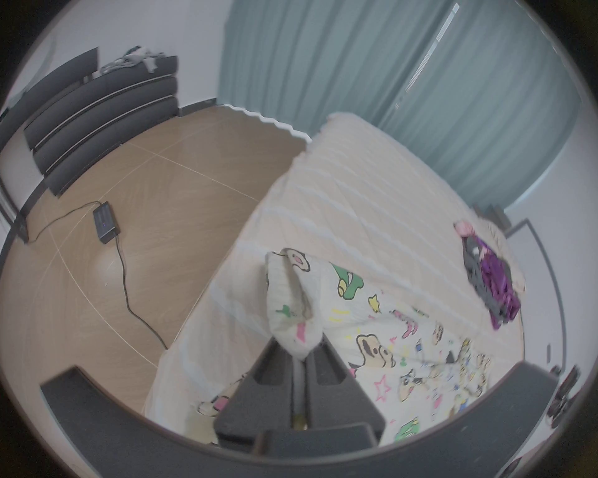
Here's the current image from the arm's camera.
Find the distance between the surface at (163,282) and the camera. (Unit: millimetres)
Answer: Approximately 467mm.
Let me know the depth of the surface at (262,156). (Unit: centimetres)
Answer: It's roughly 100.7cm from the lens.
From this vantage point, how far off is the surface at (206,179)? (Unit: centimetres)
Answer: Around 75.7cm.
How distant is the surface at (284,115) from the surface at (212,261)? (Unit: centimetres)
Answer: It's about 147.2cm.
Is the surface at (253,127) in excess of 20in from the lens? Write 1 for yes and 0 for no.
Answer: 1
